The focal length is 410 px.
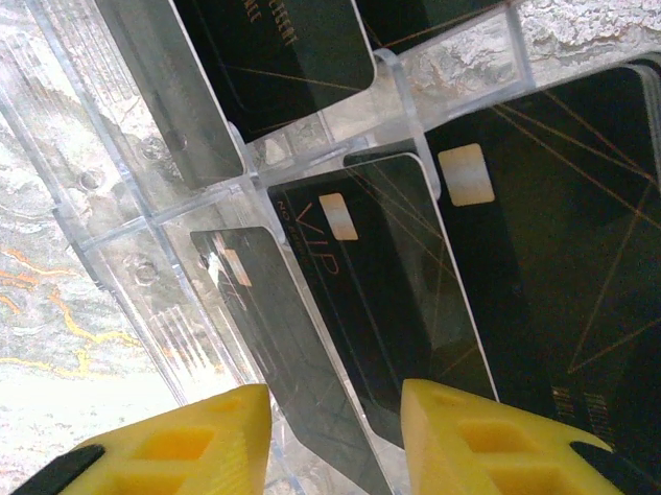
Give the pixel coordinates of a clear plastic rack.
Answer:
(154, 220)

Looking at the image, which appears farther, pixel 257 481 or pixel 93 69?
pixel 93 69

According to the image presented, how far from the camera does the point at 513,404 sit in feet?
0.304

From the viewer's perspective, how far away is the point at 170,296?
151 mm

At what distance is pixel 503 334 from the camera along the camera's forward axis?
0.086 m

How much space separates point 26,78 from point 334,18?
116 millimetres

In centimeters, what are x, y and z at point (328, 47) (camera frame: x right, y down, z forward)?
(0.0, -3.3, 6.8)

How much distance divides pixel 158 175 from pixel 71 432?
101 mm

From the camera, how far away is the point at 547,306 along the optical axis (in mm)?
76

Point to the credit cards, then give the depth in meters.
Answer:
(561,257), 0.070 meters

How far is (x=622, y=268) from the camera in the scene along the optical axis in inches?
2.54

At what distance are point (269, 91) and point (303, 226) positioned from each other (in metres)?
0.032

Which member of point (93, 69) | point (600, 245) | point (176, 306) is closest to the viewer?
point (600, 245)

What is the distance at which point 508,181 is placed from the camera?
70mm

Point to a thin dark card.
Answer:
[274,330]

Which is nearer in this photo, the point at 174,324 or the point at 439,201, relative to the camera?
the point at 439,201

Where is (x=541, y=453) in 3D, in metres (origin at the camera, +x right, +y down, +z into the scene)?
(0.032, 0.031, 0.061)

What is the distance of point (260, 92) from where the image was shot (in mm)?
83

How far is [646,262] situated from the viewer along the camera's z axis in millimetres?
62
